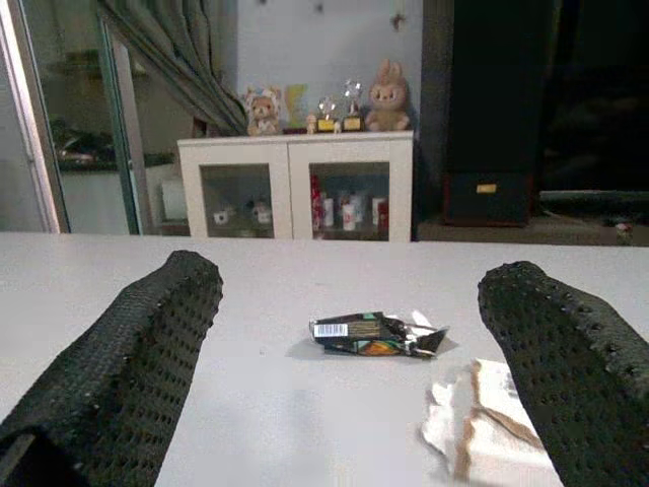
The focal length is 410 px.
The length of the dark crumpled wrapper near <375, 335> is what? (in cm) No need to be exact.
12cm.
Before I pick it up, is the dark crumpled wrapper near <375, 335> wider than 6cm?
No.
